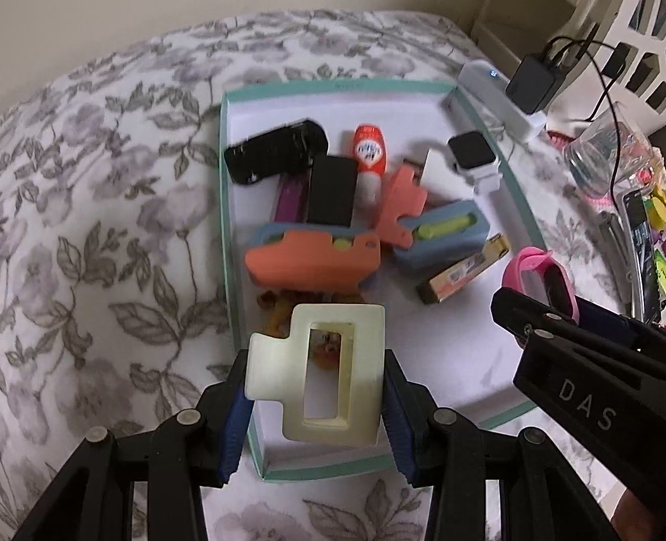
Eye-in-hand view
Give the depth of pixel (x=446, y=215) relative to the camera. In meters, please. Pixel (x=446, y=215) sits about 0.203 meters away.
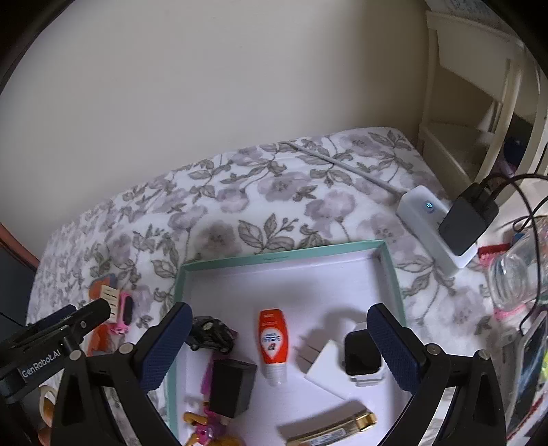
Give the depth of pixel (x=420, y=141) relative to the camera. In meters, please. Pixel (x=420, y=141) sits about 0.361 meters away.
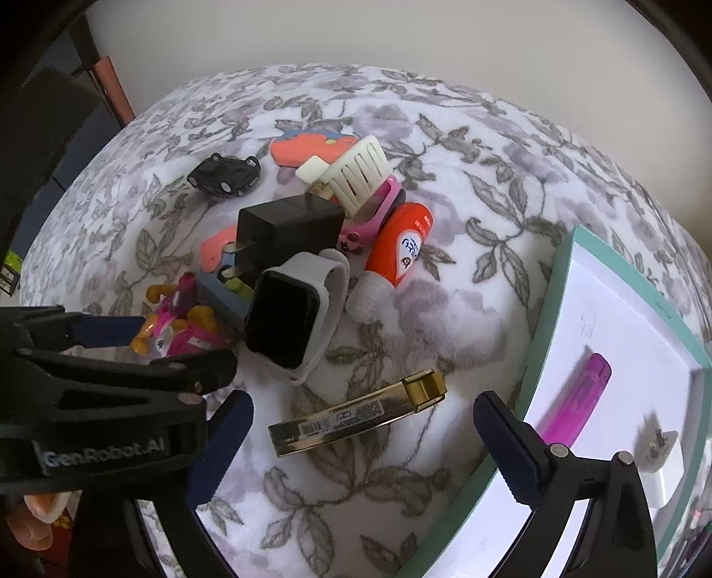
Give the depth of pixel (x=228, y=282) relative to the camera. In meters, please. Pixel (x=228, y=282) sits about 0.143 meters away.
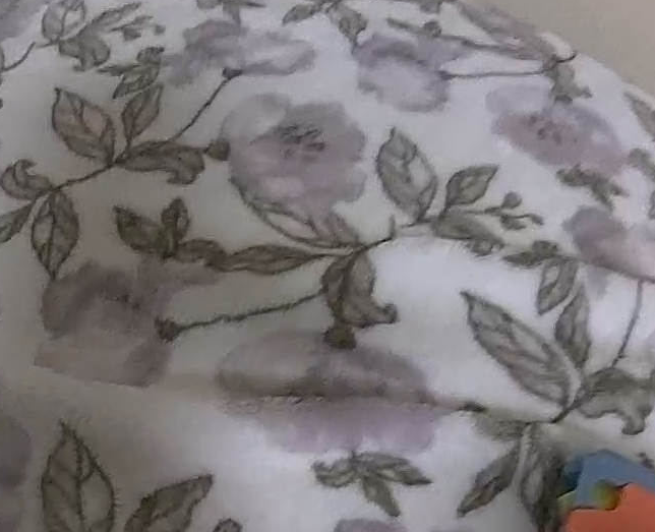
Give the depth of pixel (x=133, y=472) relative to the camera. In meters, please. Pixel (x=133, y=472) sits about 0.186 meters away.
